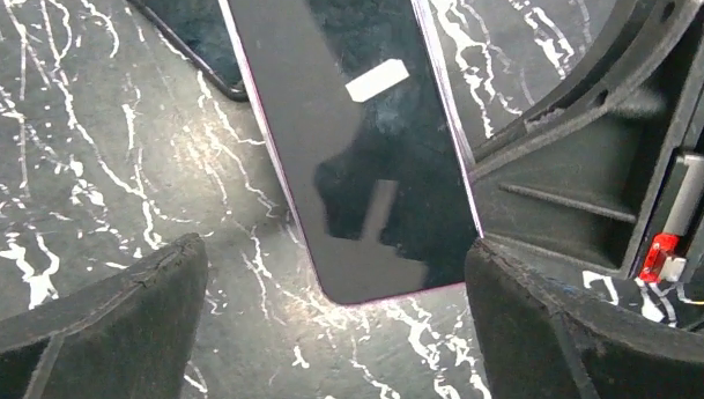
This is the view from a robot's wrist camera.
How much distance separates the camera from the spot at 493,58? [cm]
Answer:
roughly 35.4 cm
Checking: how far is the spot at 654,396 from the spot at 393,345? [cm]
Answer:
roughly 29.1 cm
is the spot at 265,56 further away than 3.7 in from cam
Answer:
yes
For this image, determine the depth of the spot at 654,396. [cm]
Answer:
roughly 6.2 cm
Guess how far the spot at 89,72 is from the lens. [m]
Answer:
roughly 0.300 m
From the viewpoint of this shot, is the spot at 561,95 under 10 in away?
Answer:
yes
